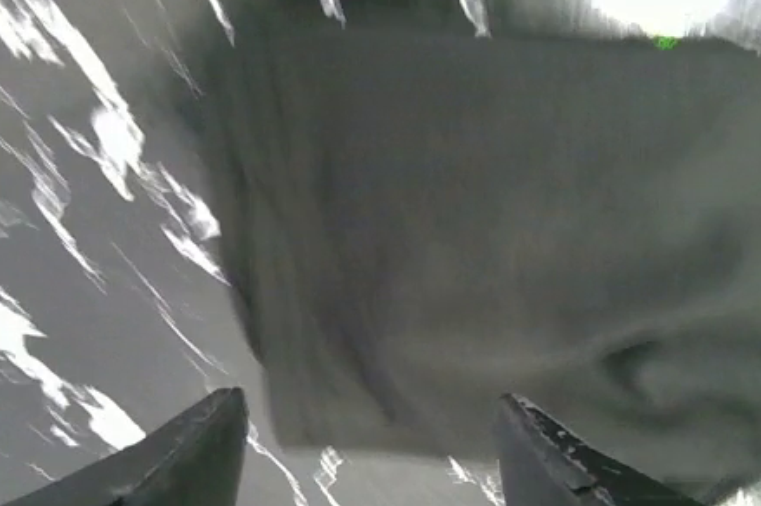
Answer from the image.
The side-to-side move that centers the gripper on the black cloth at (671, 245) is 0.085 meters right.
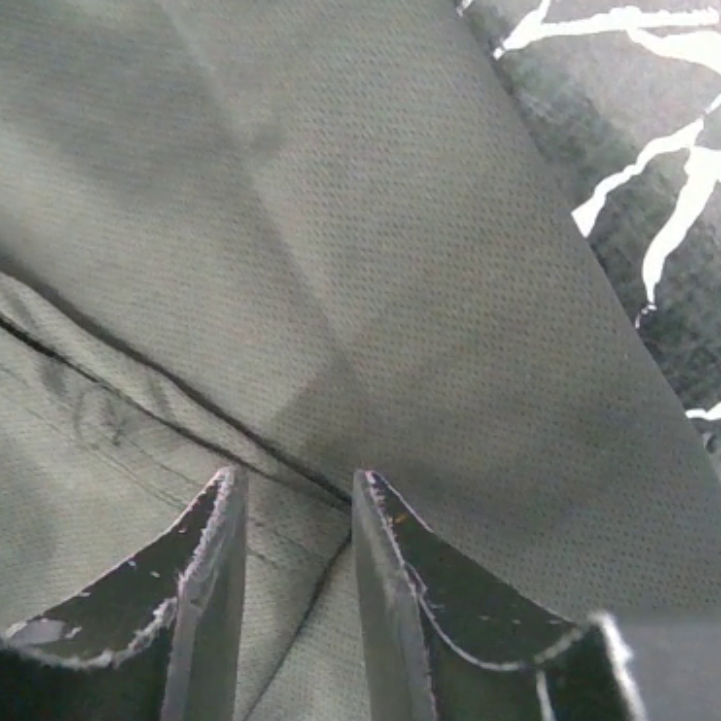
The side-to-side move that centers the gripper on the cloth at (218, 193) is 0.017 meters left.
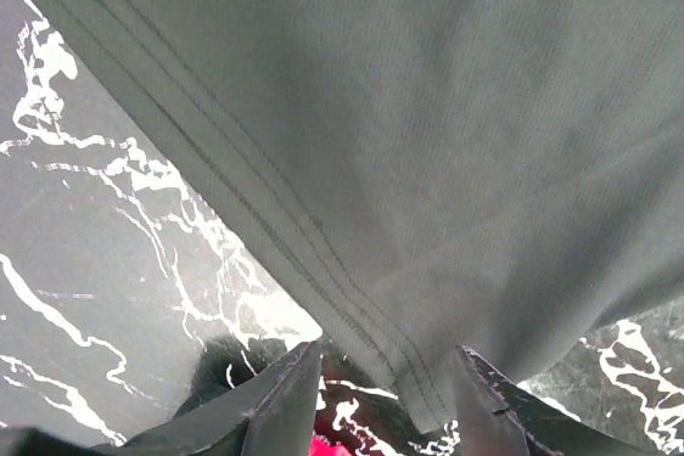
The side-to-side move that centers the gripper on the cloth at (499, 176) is 0.045 meters right.
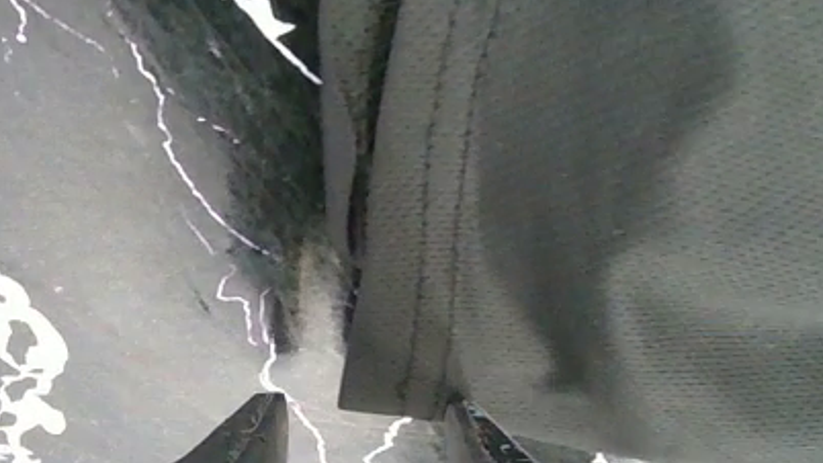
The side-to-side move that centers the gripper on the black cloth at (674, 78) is 0.044 meters right.
